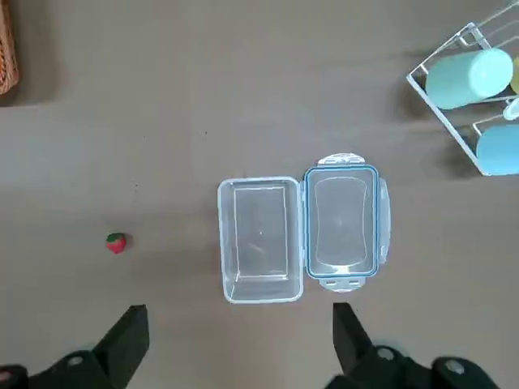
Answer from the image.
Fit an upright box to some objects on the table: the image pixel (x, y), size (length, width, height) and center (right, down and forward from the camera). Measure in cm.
red strawberry: [116, 242], [3.4, 3.0, 2.3], [-25.3, 8.7, 55.4] cm
clear plastic container: [334, 223], [29.2, 23.7, 4.5], [8.2, 5.7, 53.9] cm

